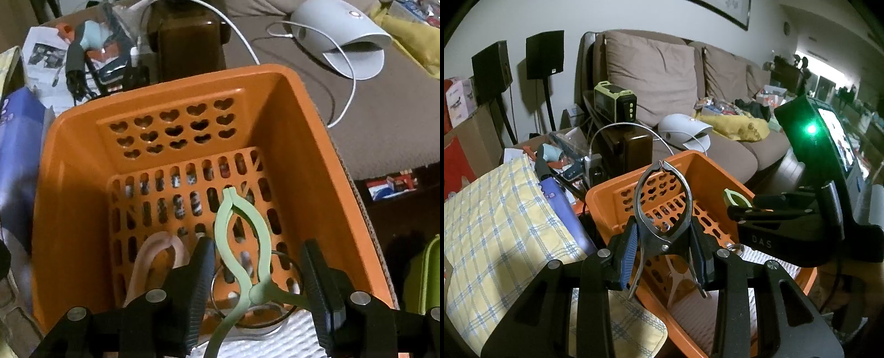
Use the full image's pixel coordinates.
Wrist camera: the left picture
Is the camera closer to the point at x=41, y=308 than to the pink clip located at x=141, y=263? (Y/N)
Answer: Y.
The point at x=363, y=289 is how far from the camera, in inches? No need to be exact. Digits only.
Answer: 6
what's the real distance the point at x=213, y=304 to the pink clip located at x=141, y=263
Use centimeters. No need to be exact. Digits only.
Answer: 7
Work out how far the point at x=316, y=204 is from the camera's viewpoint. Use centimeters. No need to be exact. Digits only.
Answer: 19
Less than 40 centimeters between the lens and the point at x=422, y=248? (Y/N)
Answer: N.
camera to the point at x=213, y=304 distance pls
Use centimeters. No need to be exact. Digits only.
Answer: 19
